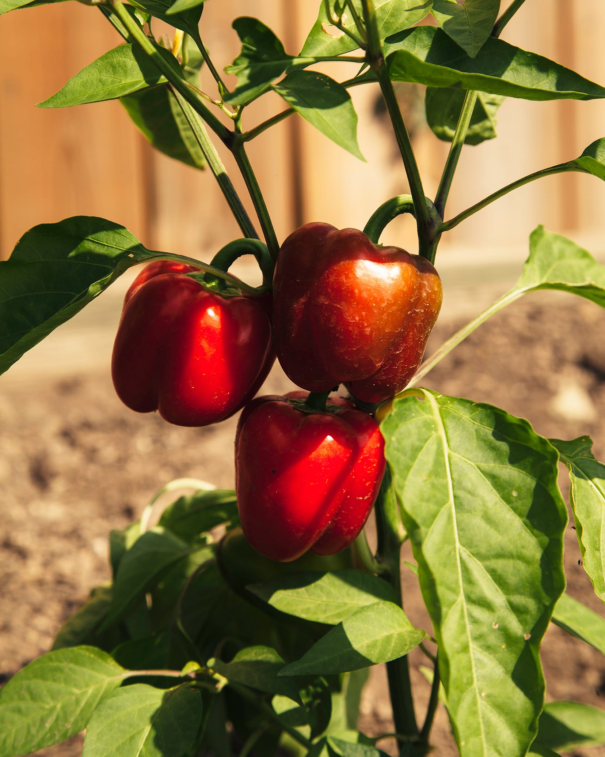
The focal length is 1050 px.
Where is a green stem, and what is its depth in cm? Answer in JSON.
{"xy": [394, 577], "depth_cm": 55.9}
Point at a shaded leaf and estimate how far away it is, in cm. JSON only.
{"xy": [323, 594], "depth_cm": 51.7}
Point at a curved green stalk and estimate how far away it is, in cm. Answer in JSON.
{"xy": [506, 190], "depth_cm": 47.5}
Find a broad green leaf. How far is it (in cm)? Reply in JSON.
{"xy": [359, 643], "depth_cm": 46.8}
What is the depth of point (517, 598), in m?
0.413
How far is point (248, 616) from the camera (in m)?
0.650
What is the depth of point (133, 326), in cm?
50.5
